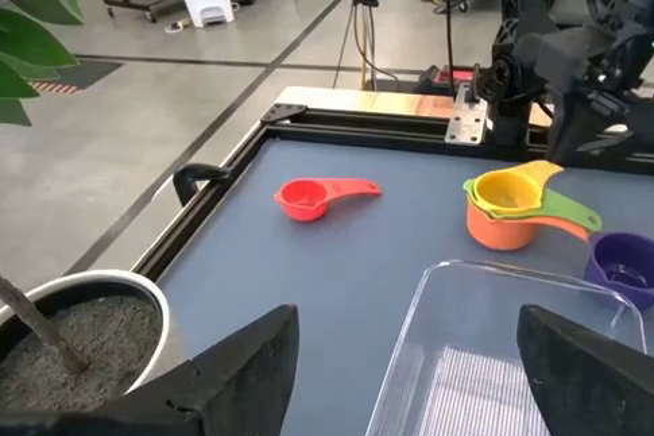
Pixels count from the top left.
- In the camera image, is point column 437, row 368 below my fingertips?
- Yes.
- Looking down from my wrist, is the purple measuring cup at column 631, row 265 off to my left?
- No
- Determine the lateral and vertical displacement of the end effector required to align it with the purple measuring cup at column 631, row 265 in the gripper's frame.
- Go 0.243 m right and 0.105 m down.
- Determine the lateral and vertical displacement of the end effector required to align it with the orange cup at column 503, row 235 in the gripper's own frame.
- Move the gripper 0.130 m right and 0.091 m down.
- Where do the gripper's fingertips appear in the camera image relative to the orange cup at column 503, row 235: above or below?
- The gripper's fingertips appear below the orange cup at column 503, row 235 in the camera image.
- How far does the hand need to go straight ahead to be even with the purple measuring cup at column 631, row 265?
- That'd be 0.297 m.
